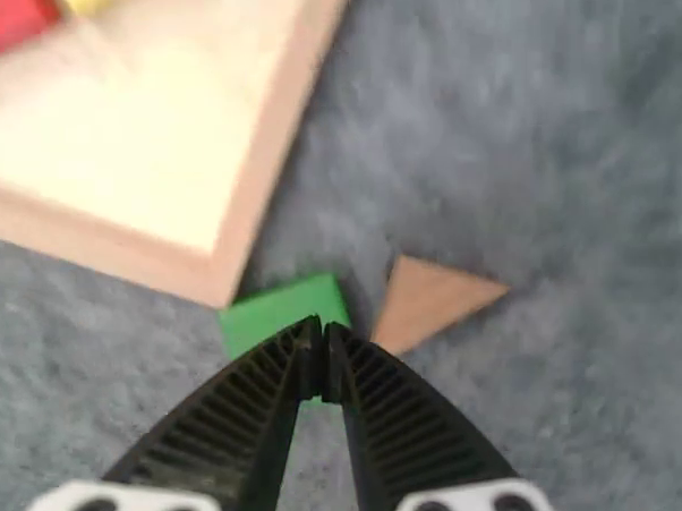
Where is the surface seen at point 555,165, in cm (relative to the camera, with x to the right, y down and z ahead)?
(6.2, -2.6, 14.5)

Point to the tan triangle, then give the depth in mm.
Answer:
(431, 300), 147 mm

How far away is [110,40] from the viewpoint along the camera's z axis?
0.132 metres

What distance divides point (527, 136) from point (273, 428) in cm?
10.4

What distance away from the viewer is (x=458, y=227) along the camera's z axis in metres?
0.150

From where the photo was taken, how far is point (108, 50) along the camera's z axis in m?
0.132

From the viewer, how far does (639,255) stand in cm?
15.2

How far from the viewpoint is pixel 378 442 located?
0.088m

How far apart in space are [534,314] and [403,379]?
7.1 centimetres

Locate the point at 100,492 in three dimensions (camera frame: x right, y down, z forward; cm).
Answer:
(-3.4, 3.3, 7.3)

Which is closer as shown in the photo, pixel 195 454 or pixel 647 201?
pixel 195 454

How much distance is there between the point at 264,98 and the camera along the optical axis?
0.445 ft

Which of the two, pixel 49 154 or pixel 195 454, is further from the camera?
pixel 49 154

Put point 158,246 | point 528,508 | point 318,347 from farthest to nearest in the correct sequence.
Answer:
point 158,246 > point 318,347 > point 528,508

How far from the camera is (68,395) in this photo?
16.3cm

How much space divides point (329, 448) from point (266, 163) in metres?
0.096

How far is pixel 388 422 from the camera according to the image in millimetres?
92

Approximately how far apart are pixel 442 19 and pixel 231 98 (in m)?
0.059
